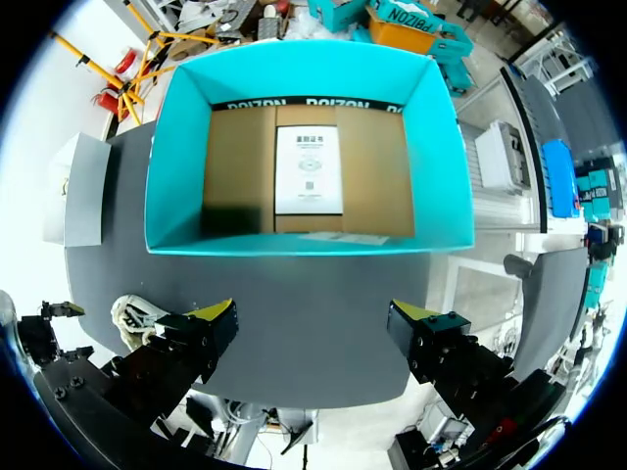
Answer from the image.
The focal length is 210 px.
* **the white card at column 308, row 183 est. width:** 11.3 cm.
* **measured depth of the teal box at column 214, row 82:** 25.3 cm.
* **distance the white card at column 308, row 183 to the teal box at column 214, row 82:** 25.4 cm.
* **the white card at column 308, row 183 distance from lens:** 34.7 cm.
